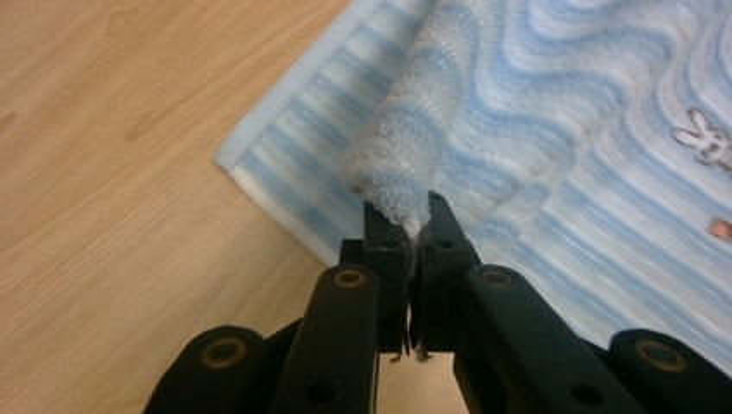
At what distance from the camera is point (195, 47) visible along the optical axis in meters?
0.201

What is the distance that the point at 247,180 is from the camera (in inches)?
7.40

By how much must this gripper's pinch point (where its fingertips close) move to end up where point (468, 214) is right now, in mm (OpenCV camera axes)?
(38, -3, 60)

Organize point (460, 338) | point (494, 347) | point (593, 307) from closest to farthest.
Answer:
point (494, 347), point (460, 338), point (593, 307)

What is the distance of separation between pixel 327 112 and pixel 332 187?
0.039 m

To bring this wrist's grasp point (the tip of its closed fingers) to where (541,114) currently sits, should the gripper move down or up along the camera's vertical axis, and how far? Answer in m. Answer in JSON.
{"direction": "up", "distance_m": 0.050}

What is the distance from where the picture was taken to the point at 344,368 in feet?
0.173

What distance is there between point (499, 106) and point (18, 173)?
245 mm

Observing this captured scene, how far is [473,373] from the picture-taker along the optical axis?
72 mm

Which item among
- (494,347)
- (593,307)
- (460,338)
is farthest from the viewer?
(593,307)

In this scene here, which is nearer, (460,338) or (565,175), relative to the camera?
(460,338)

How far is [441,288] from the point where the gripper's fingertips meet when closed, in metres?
0.032

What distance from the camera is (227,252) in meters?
0.181

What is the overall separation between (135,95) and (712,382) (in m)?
0.239

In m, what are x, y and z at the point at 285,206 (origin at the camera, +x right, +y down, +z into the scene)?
(-0.039, 0.000, 0.185)

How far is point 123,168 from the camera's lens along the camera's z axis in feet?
0.625

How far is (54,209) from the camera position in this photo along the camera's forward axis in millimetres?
187

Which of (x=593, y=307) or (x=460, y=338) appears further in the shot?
(x=593, y=307)

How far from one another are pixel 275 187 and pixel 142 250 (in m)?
0.072

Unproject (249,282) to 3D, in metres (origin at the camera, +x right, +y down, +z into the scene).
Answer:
(-0.055, 0.036, 0.178)

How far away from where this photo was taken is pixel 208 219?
7.27 inches

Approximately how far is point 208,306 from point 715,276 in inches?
9.33

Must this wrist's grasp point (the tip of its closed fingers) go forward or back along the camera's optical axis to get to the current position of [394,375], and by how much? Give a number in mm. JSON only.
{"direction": "forward", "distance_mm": 55}

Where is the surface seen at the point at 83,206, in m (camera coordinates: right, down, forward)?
(-0.142, 0.000, 0.187)

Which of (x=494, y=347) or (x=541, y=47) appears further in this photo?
(x=541, y=47)

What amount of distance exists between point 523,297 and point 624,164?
154mm

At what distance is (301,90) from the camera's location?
0.196 m
